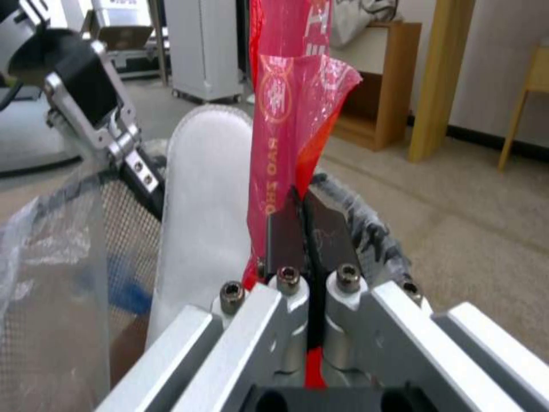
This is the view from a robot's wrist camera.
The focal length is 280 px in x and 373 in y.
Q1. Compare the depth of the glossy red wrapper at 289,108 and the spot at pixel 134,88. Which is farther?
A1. The spot at pixel 134,88 is further away.

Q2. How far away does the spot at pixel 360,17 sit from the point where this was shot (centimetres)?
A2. The depth is 124.8 cm.

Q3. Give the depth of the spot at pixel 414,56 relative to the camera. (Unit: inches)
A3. Estimated at 57.3 in.

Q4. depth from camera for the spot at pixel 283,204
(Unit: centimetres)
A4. 13.0 cm.

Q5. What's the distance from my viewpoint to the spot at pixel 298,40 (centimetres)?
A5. The spot at pixel 298,40 sits about 12.7 cm away.

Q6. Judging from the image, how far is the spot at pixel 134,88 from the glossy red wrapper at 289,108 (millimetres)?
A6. Just about 2984 mm.

